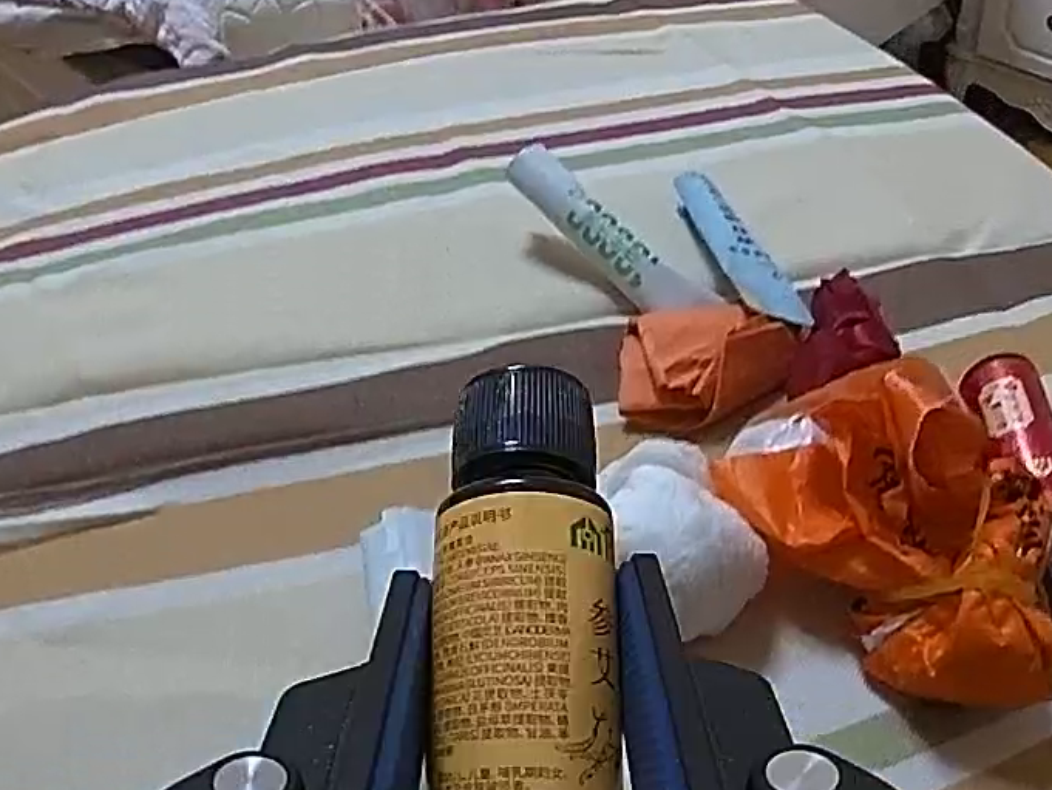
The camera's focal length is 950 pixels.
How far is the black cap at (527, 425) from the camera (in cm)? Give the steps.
Physical span ≈ 1.8 cm
Edge pixels: (454, 425), (592, 425)
Span in pixels = 592 - 454 = 138 px
Distance = focal length × physical span / span in pixels = 950 × 1.8 / 138 = 12.4 cm
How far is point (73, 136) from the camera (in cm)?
40.0
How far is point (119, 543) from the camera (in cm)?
21.8
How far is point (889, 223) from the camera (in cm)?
31.5
